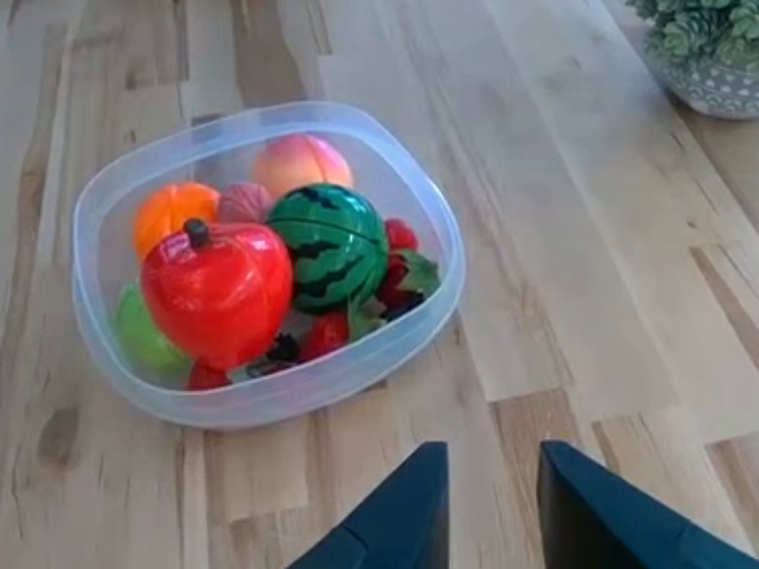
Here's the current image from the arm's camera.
Input: When sorting by increasing size, is it an error if the red apple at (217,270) comes later than the tupperware?
Output: yes
Input: If the arm's fingers were set just wide enough for the tupperware, would they be too narrow for the red apple?
Output: no
Input: Which direction, right or left as seen in the image, should the lime-green ball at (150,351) be nudged to get it closer to the green melon?
Output: right
Input: Which way should I push the green melon to get it farther from the lime-green ball: right or left, from the camera's view?
Output: right
Input: Would cropping away the right half of this picture keep the red apple in view?
Output: yes
